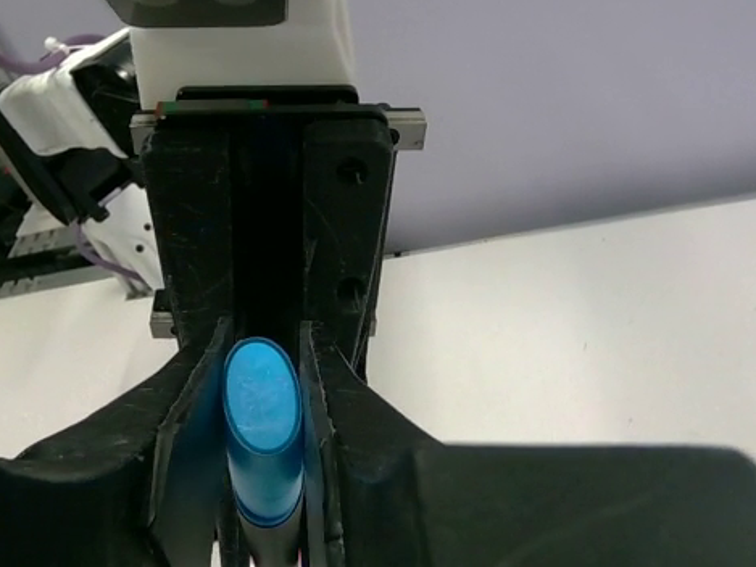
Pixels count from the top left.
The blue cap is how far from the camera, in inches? Judging by eye, the blue cap is 4.7 inches from the camera.
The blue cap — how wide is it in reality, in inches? The breadth of the blue cap is about 0.5 inches.
